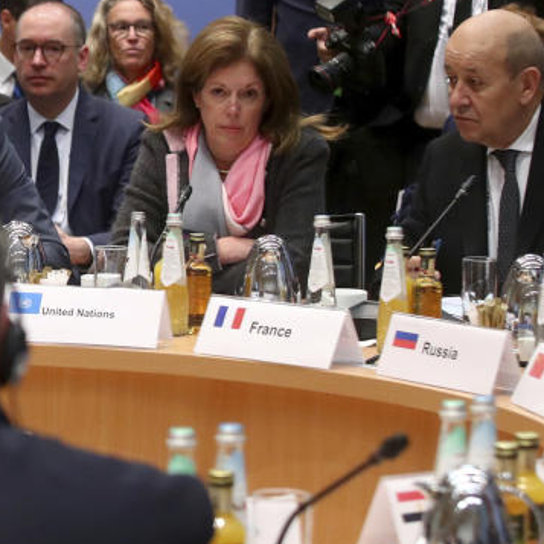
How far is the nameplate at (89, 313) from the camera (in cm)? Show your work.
Edges: (10, 314), (168, 320)
Actual size ≈ 30.9 cm
Apparent size = sqrt((168 - 10)^2 + (320 - 314)^2) = 158 px
Focal length ≈ 3320 px
Depth = focal length * actual size / apparent size = 3320 * 30.9 / 158 = 649.3 cm
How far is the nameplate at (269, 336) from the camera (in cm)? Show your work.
Edges: (198, 333), (362, 352)
Actual size ≈ 30.5 cm
Apparent size = sqrt((362 - 198)^2 + (352 - 333)^2) = 165 px
Depth = focal length * actual size / apparent size = 3320 * 30.5 / 165 = 613.7 cm
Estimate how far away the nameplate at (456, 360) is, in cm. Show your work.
Edges: (381, 349), (518, 374)
Actual size ≈ 23.8 cm
Apparent size = sqrt((518 - 381)^2 + (374 - 349)^2) = 139 px
Depth = focal length * actual size / apparent size = 3320 * 23.8 / 139 = 568.5 cm
